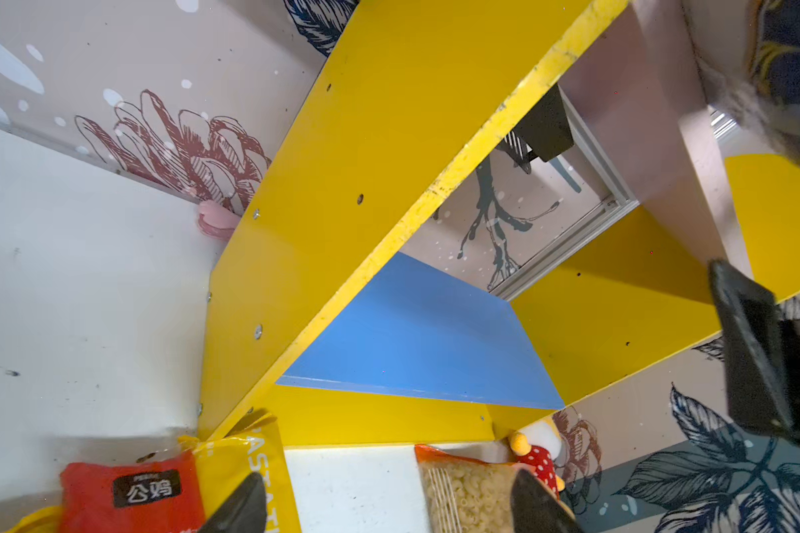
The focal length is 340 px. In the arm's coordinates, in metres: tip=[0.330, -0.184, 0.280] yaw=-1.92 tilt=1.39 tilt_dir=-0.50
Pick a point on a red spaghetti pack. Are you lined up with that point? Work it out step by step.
Red spaghetti pack: pixel (134, 516)
Going straight down, the gripper lands: below the picture
Gap right in the picture ~ -0.036 m
Gap up in the picture ~ 0.041 m
Picture right, in the arm's axes = (cos(yaw), sin(yaw)) = (cos(-1.92), sin(-1.92)) = (-0.342, -0.940)
Picture up, in the arm's axes = (-sin(yaw), cos(yaw)) = (0.940, -0.342)
Move = gap right * picture right + gap up * picture up = -0.036 * (-0.342, -0.940) + 0.041 * (0.940, -0.342) = (0.051, 0.020) m
New position = tip + move = (0.330, -0.184) + (0.051, 0.020) = (0.381, -0.164) m
Length of the move = sqrt(0.051**2 + 0.020**2) = 0.055 m
Lined up (within 0.02 m)? 0.055 >= 0.02, so no
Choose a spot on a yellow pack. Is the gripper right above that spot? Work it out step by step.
Yellow pack: pixel (247, 452)
Going straight down, the gripper lands: below the picture
Gap right in the picture ~ 0.027 m
Gap up in the picture ~ 0.107 m
Picture right, in the arm's axes = (cos(yaw), sin(yaw)) = (cos(-1.92), sin(-1.92)) = (-0.342, -0.940)
Picture up, in the arm's axes = (-sin(yaw), cos(yaw)) = (0.940, -0.342)
Move = gap right * picture right + gap up * picture up = 0.027 * (-0.342, -0.940) + 0.107 * (0.940, -0.342) = (0.091, -0.062) m
New position = tip + move = (0.330, -0.184) + (0.091, -0.062) = (0.421, -0.246) m
Length of the move = sqrt(0.091**2 + (-0.062)**2) = 0.110 m
Lined up (within 0.02 m)? 0.110 >= 0.02, so no
